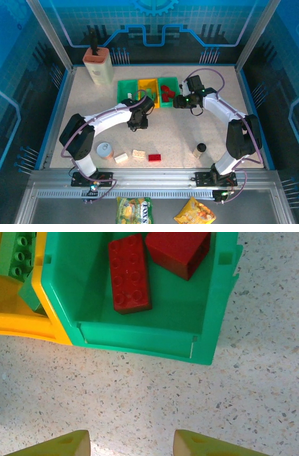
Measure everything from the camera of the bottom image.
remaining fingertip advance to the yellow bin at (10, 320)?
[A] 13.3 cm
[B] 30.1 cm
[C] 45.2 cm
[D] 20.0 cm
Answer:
A
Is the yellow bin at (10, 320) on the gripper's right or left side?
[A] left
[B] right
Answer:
A
